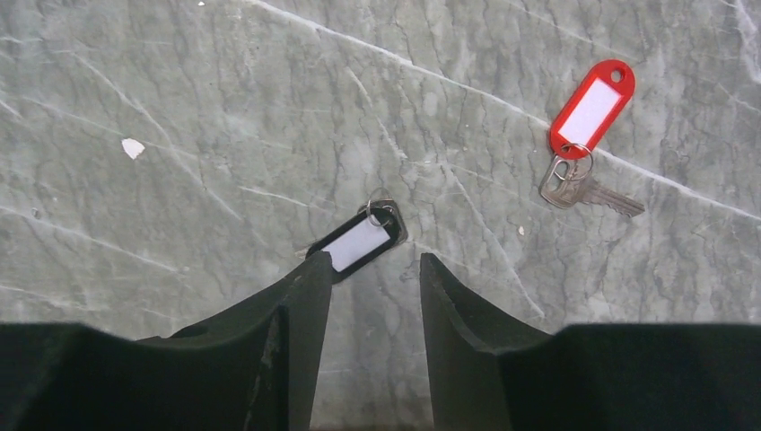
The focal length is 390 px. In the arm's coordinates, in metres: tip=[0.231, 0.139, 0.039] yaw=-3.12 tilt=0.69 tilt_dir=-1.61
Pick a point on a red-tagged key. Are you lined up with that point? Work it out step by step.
Red-tagged key: pixel (593, 108)
Spot straight below the gripper: (372, 241)
Error right in the image ≈ 0.100 m
Error up in the image ≈ 0.061 m
Image right, in the arm's axes = (cos(yaw), sin(yaw)) = (cos(-3.12), sin(-3.12)) = (-1.000, -0.022)
Image up, in the arm's axes = (-sin(yaw), cos(yaw)) = (0.022, -1.000)
Move = error right × image right + error up × image up = 0.100 × (-1.000, -0.022) + 0.061 × (0.022, -1.000) = (-0.099, -0.063) m
New position = tip + move = (0.231, 0.139) + (-0.099, -0.063) = (0.132, 0.076) m
Distance to move = √((-0.099)² + (-0.063)²) = 0.117 m
Lined up (within 0.02 m)? 0.117 ≥ 0.02, so no
